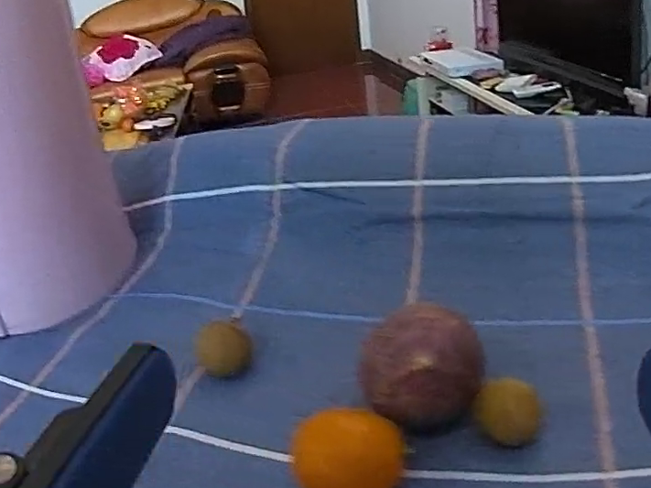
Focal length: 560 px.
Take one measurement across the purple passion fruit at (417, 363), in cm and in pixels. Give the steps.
Real span: about 4.7 cm
Edges: (369, 334), (476, 398)
Span in pixels = sqrt((476 - 369)^2 + (398 - 334)^2) = 125 px
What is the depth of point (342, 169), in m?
0.343
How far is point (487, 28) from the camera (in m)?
2.297
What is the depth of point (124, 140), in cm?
164.6
